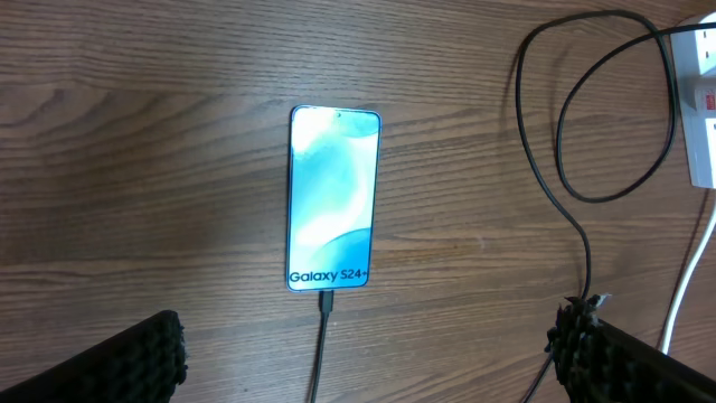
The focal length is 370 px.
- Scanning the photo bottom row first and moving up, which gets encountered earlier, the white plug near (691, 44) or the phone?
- the phone
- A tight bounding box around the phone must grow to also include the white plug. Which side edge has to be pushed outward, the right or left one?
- right
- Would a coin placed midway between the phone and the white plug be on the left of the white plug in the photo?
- yes
